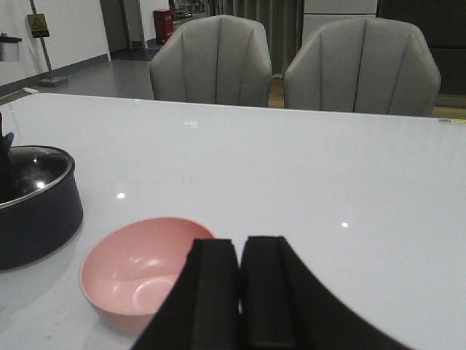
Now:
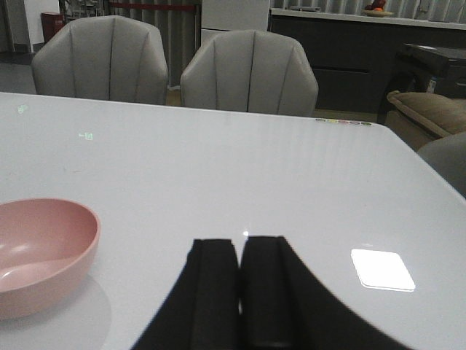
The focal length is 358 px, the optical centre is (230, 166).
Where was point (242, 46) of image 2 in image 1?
[350, 36]
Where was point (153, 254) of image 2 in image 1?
hidden
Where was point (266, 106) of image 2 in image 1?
[376, 100]
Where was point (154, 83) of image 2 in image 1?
[258, 81]
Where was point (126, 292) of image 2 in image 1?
hidden
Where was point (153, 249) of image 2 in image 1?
hidden
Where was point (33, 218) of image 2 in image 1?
[160, 234]
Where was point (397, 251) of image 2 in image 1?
out of view
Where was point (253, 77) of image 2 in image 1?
[363, 69]
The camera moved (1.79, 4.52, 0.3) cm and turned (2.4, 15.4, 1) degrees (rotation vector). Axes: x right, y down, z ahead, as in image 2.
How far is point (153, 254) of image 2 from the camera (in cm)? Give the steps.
Match in image 1: hidden, so can't triangulate
Estimated depth ≈ 39.7 cm
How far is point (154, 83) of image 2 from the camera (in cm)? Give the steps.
Match in image 1: (258, 81)
Lens distortion: small
Corrected for the turn = (258, 81) rotated by (-2.4, -15.4, -1) degrees = (160, 96)
Disparity in y = 96 - 83 = 13 px
Pixels from centre = 96 - 166 = -70 px
Depth = (focal length × move down - pixels from centre × move ahead) / disparity = (358 × 4.52 - (-70) × 0.3) / 13 = (1618.16 - (-21)) / 13 = 1639.16 / 13 = 126.1 cm
